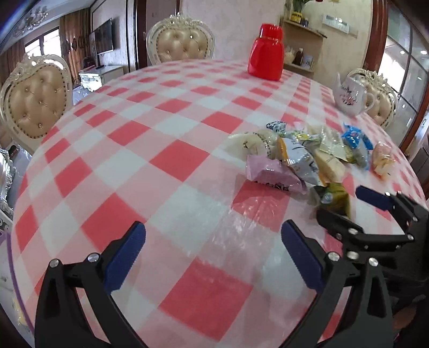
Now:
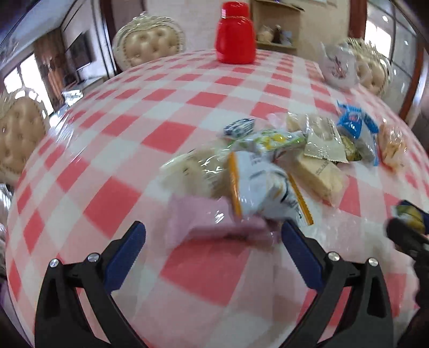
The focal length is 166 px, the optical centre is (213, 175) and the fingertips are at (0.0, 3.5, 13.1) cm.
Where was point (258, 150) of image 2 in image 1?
[294, 139]
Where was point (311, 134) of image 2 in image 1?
[324, 138]
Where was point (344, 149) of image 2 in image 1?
[345, 153]
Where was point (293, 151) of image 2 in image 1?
[312, 146]
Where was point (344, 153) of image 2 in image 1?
[345, 155]
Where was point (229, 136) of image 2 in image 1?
[271, 130]
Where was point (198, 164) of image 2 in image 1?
[260, 138]
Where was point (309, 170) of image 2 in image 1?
[322, 159]
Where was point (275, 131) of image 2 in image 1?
[302, 131]
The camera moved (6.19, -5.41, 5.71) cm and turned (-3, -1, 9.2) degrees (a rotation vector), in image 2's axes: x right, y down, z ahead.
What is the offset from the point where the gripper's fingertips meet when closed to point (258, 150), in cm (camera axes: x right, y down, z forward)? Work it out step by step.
Same point in image 1: (294, 139)
Lens distortion: too large to triangulate
Depth by eye ~ 13.8 cm
Right of the camera ~ 3.9 cm
Down from the camera ~ -2.2 cm
From the fingertips = (right, down, depth) - fingertips = (3.9, -2.2, 13.8) - (0.0, 3.5, 13.1) = (3.9, -5.7, 0.7) cm
Between the fingers? no
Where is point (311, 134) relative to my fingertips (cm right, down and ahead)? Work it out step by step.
Same point in image 1: (324, 138)
Lens distortion: too large to triangulate
Depth by eye ~ 14.8 cm
Right of the camera ~ 10.3 cm
Down from the camera ~ -4.3 cm
From the fingertips = (right, down, depth) - fingertips = (10.3, -4.3, 14.8) - (0.0, 3.5, 13.1) = (10.3, -7.8, 1.7) cm
Between the fingers? no
